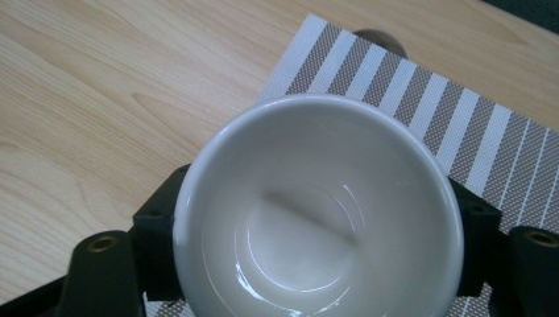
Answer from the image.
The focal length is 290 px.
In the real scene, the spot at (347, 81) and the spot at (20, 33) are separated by 218 millimeters, point to point.
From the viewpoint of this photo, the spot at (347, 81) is 188 millimeters away.
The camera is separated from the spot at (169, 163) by 172 millimeters.
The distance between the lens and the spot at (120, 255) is 60 millimeters.
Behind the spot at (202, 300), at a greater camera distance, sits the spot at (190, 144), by 107 millimeters.
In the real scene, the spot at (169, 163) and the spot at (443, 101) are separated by 179 millimeters, point to point.
